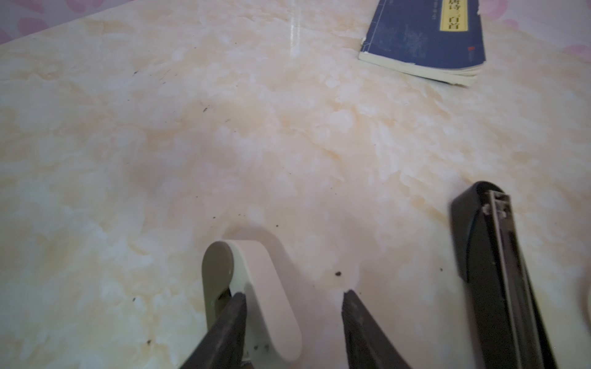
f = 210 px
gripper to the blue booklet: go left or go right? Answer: Right
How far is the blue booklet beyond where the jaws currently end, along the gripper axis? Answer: 24.1 centimeters
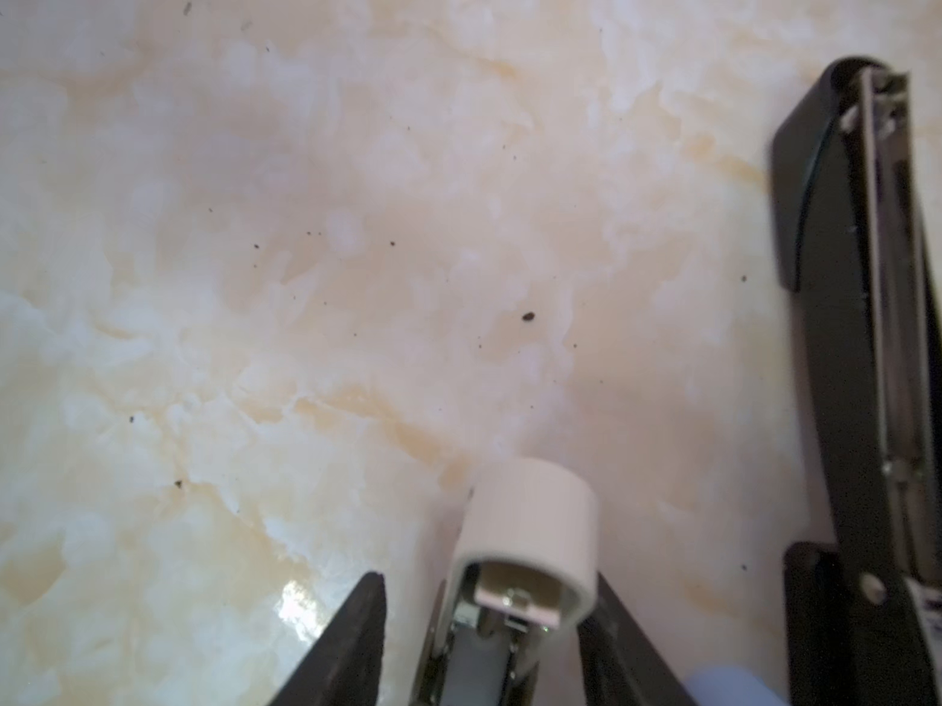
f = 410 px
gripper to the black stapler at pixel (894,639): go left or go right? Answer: Right
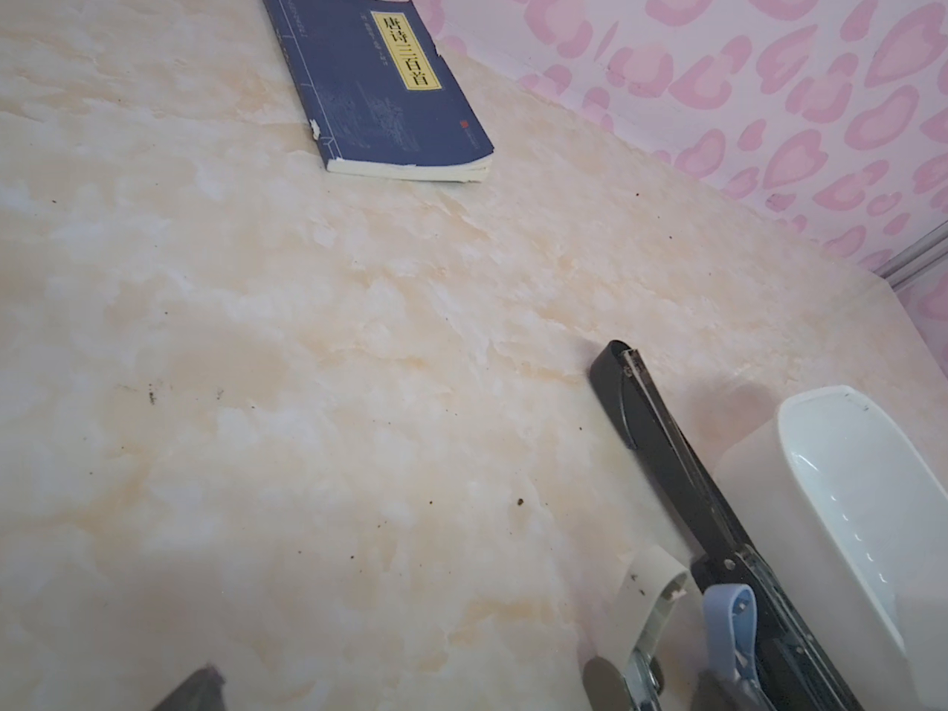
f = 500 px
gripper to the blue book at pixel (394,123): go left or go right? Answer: Left
